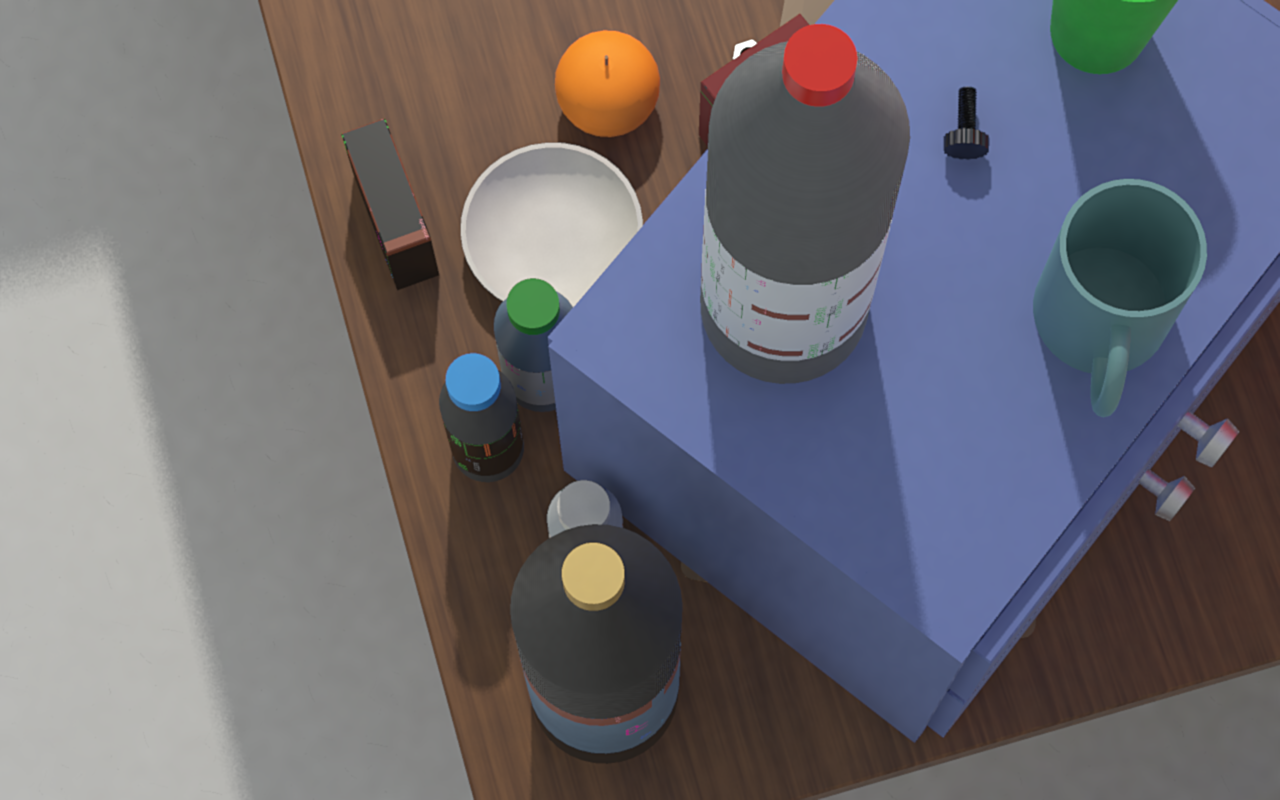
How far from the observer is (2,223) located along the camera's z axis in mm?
2459

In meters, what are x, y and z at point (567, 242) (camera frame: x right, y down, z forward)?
(-0.045, -0.099, 1.630)

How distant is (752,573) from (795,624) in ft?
0.172

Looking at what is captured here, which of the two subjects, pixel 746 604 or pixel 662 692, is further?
pixel 746 604

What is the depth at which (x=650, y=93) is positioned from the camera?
1615 millimetres

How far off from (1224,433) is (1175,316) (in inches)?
5.08

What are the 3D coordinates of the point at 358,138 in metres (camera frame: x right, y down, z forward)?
(-0.171, -0.159, 1.580)

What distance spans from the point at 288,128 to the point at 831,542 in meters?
1.283

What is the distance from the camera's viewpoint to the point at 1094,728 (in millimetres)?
2316

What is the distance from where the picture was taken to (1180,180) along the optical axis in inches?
54.33

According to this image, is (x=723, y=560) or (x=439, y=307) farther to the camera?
(x=439, y=307)

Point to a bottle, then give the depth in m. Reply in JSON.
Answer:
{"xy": [599, 641], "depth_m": 1.288}

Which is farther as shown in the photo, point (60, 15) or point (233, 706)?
point (60, 15)

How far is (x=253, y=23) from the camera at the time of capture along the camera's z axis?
251.7 cm

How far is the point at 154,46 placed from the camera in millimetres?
2510

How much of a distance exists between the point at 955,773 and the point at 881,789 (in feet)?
0.221

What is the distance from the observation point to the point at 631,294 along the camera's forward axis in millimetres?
1363

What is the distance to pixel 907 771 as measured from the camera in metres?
1.554
